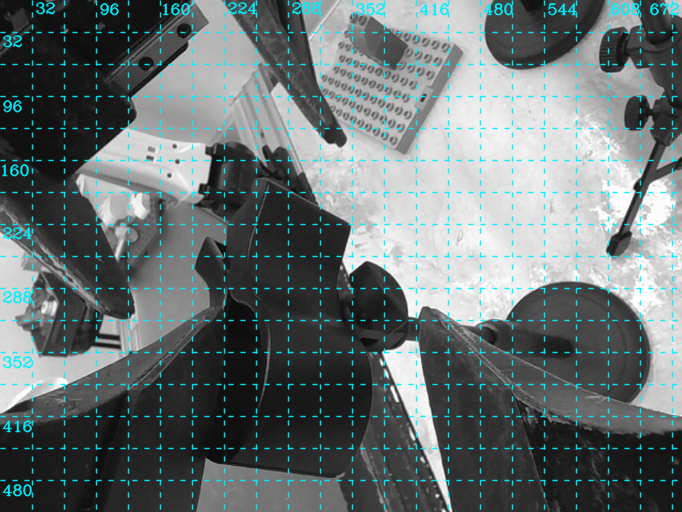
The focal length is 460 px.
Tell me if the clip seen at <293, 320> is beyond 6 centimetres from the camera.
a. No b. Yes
b
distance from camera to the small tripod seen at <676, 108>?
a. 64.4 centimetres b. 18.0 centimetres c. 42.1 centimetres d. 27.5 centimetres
d
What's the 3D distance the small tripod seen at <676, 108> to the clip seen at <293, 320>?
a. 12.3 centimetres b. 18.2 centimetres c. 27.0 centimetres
c
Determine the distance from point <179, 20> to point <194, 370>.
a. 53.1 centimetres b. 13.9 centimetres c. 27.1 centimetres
b
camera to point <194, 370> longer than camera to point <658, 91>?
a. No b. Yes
a
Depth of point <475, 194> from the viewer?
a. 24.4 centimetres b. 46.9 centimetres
b
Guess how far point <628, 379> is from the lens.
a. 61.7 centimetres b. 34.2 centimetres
b
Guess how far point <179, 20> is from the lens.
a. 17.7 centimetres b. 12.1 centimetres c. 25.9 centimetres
a
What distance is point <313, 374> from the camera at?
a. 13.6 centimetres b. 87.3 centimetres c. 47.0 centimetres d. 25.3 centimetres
a
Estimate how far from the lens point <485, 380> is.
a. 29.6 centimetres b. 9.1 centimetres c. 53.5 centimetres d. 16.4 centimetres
b
